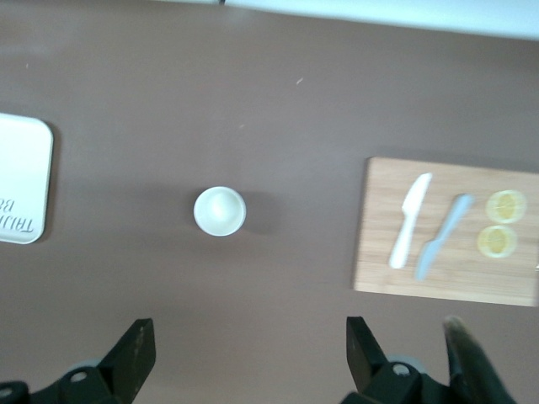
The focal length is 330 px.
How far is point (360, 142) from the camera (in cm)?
57.5
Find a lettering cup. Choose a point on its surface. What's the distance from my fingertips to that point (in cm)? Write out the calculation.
Where the fingertips would meet: at (250, 321), depth ≈ 16.4 cm
Lettering cup: at (220, 210), depth ≈ 57.6 cm
Forward = object depth − fingertip depth = 57.6 − 16.4 = 41.2 cm
Right of the fingertips ≈ -8.0 cm
Down from the fingertips ≈ -4.7 cm
Straight-line distance = √(forward² + right² + down²) = √(41.2² + (-8.0)² + (-4.7)²) = 42.2 cm
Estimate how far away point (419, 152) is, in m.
0.577
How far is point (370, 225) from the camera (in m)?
0.574
